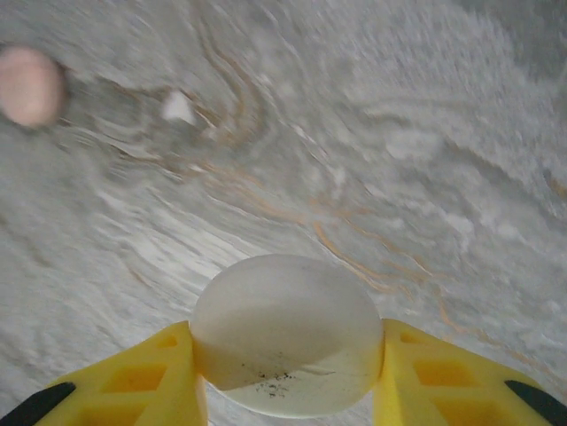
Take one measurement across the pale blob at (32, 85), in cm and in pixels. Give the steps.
Real size ≈ 4.9 cm
Edges: (32, 49), (32, 127)
Size in pixels = 127 − 49 = 78 px
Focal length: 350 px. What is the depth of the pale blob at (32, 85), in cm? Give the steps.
Depth = focal length × real size ÷ size in pixels = 350 × 4.9 ÷ 78 = 22.0 cm
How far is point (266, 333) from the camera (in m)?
0.07
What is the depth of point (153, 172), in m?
0.22
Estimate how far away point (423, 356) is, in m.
0.07
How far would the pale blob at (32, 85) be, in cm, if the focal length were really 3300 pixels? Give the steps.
Depth = focal length × real size ÷ size in pixels = 3300 × 4.9 ÷ 78 = 207.3 cm
